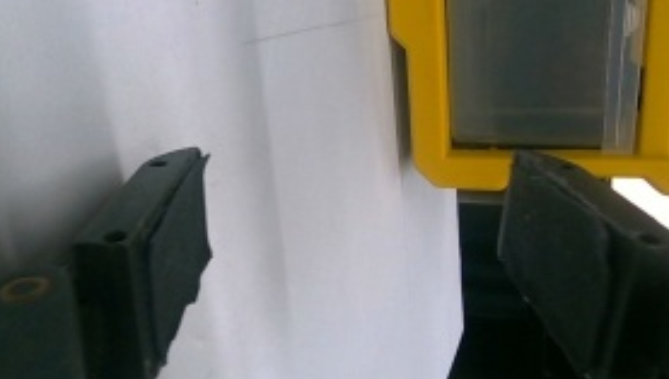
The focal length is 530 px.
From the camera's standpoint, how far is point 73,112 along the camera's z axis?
9.0 centimetres

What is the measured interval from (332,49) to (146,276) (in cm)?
14.2

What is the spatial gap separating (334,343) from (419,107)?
118 mm

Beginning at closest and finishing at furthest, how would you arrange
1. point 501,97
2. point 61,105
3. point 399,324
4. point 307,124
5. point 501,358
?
point 61,105
point 307,124
point 501,97
point 399,324
point 501,358

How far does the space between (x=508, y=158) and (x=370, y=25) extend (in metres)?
0.089

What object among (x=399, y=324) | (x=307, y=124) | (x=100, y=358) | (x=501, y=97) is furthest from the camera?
(x=399, y=324)

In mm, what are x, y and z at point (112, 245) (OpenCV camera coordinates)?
(-26, 7, 61)

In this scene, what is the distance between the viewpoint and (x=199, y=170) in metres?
0.088

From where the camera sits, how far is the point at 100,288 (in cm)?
6.2

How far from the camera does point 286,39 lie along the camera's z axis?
0.159m

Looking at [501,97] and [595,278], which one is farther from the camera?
[501,97]

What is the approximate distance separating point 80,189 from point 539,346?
4.192 ft

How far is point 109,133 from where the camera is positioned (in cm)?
9.7

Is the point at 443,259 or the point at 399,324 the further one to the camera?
the point at 443,259

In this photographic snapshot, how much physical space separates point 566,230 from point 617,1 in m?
0.173

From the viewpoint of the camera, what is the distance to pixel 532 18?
23.3cm

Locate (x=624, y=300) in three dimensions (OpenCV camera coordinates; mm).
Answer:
(40, 15, 74)

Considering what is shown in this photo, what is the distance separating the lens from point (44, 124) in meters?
0.085

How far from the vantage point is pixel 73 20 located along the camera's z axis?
89 mm

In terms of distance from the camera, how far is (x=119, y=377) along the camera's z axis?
0.216ft

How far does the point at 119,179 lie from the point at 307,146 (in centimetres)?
8.3

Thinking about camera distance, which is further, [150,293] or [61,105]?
[61,105]

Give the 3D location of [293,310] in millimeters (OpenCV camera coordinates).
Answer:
(-13, 39, 171)
